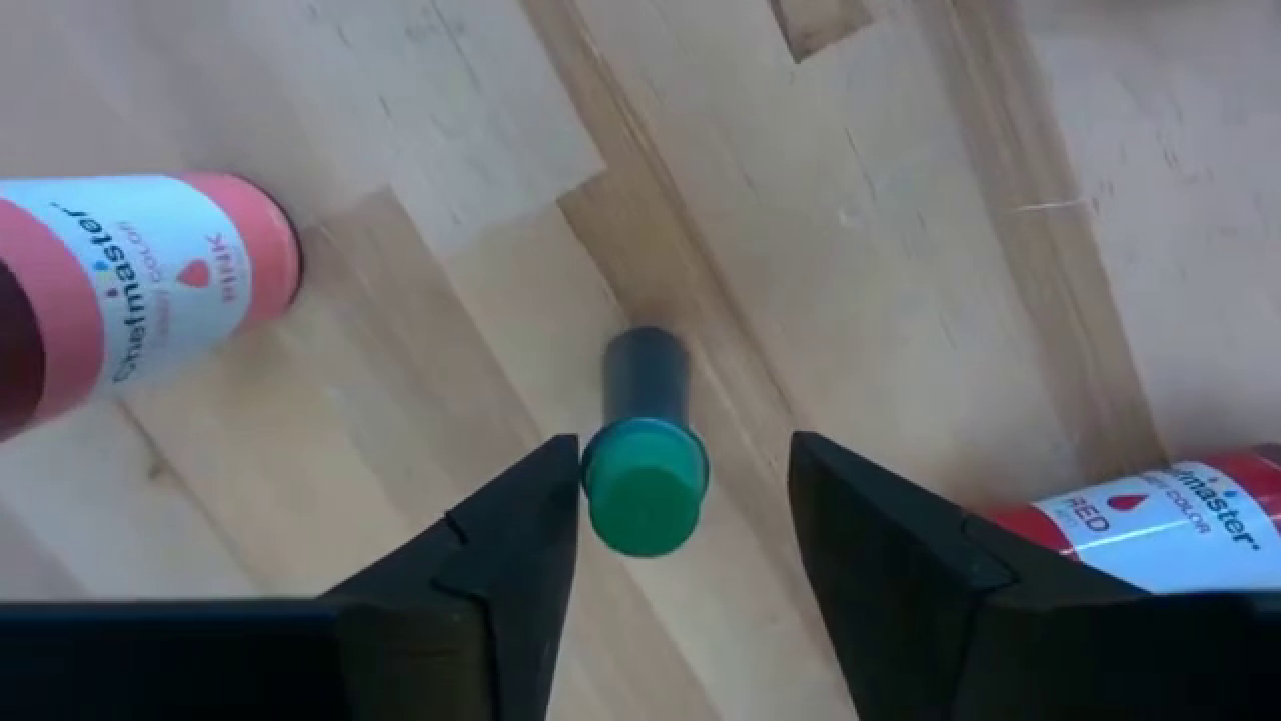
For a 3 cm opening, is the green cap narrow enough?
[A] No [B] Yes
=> [B]
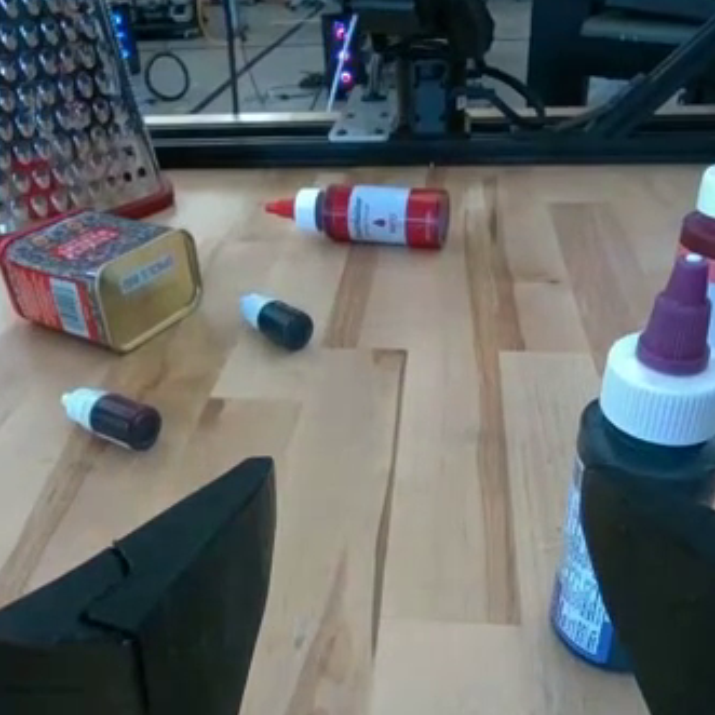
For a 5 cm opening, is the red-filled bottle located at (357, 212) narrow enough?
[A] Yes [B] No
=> [A]
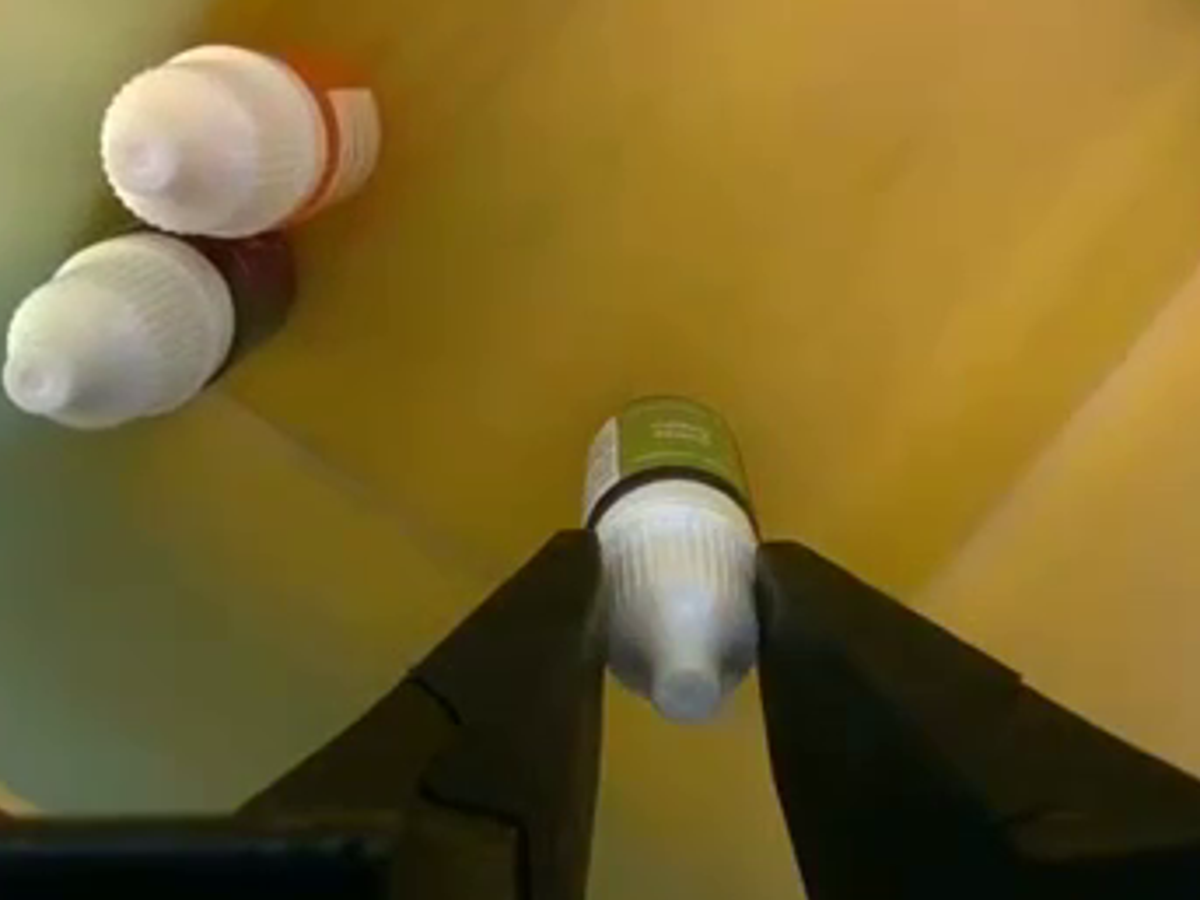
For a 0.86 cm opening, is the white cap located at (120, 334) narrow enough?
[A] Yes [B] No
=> [B]
